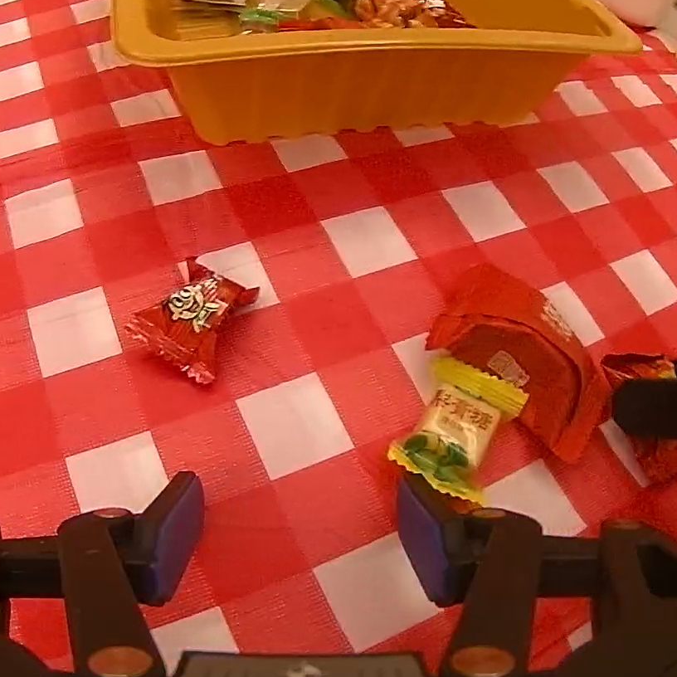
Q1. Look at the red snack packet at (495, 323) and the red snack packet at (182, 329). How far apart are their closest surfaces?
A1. 56 millimeters.

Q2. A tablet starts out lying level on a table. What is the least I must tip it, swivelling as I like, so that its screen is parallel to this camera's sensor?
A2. 33 deg.

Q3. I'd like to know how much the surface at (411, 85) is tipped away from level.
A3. 74 deg.

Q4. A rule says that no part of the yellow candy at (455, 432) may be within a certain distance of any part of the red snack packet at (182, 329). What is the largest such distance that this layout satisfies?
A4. 57 millimeters.

